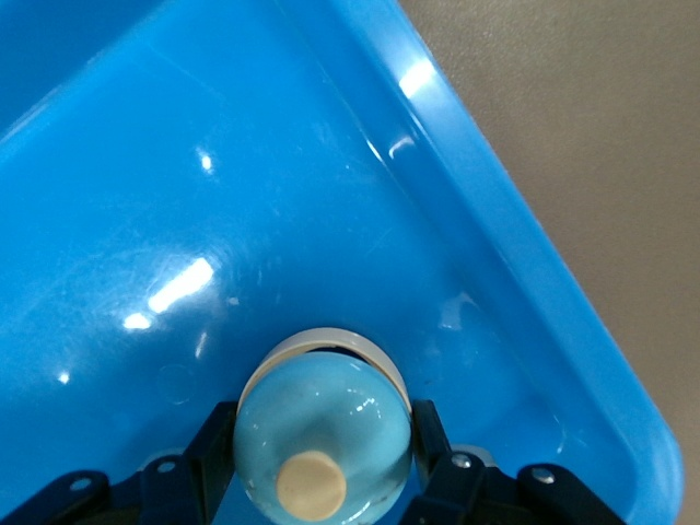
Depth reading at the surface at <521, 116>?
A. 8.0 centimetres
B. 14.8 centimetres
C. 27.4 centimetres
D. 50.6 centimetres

B. 14.8 centimetres

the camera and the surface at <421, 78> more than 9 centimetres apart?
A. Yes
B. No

A. Yes

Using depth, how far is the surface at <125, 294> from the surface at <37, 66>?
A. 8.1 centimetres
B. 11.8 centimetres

A. 8.1 centimetres

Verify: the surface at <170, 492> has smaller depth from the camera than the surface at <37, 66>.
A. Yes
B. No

A. Yes

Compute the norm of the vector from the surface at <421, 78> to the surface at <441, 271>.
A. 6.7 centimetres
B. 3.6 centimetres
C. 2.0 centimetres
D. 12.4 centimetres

A. 6.7 centimetres

